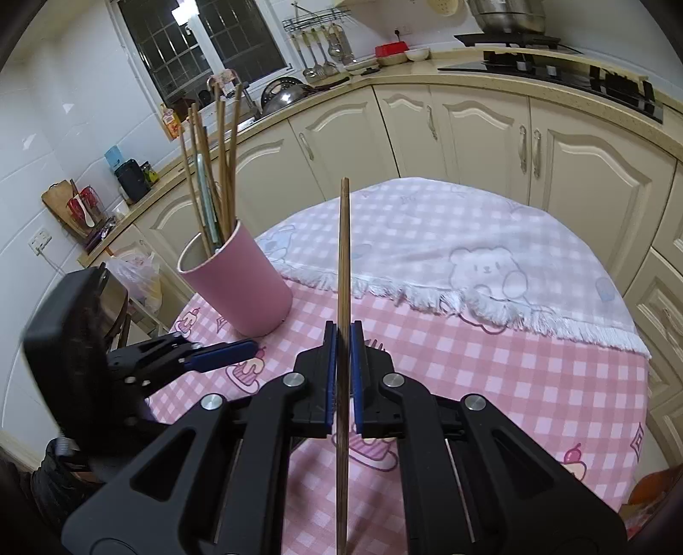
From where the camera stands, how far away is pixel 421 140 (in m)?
1.00

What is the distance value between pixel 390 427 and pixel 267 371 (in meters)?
0.20

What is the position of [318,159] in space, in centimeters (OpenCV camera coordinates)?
(-11.8, -48.4, 116.6)

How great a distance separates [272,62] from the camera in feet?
4.31

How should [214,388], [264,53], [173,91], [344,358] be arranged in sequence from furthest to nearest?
[264,53]
[173,91]
[214,388]
[344,358]

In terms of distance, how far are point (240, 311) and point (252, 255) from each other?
0.189 ft

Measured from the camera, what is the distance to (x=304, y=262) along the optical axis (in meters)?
0.33

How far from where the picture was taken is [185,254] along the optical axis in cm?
24.6

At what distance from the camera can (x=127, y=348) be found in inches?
5.99

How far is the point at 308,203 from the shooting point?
1273 mm

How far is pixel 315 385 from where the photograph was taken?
80 mm

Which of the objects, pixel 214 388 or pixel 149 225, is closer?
pixel 214 388

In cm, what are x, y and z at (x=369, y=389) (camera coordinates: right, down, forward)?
(0.8, 4.1, 7.7)

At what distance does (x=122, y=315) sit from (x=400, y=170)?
1.45 meters

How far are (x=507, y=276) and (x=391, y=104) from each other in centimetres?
107.9

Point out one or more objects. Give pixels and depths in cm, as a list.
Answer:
- yellow bottle (170, 121): 119.9 cm

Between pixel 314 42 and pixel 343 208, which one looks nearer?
pixel 343 208

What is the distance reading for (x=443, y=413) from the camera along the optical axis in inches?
2.73
